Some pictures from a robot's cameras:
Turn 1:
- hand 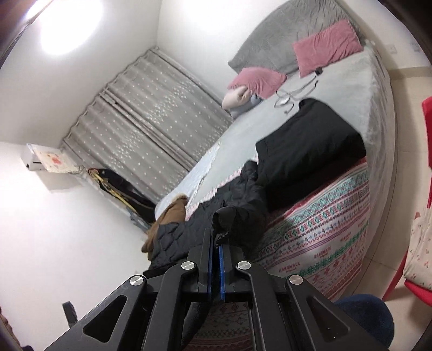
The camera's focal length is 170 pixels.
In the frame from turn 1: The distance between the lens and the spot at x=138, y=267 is 5.6 ft.
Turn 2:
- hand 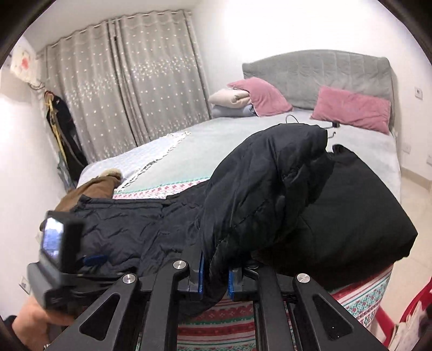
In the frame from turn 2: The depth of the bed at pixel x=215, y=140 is 3.0 ft.
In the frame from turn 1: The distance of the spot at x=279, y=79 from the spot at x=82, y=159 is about 9.8 ft.
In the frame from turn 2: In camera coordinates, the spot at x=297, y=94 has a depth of 4.1 ft.
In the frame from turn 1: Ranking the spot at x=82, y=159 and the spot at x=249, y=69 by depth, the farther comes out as the spot at x=82, y=159.
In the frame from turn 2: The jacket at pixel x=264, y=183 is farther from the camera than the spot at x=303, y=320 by 0.1 ft.
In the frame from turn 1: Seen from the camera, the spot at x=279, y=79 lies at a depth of 4.4 ft.
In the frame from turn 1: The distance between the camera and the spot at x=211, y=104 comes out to 8.4 ft.
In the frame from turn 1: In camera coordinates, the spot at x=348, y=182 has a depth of 0.9 ft.
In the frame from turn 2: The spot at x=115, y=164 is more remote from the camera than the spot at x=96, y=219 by 2.2 ft.
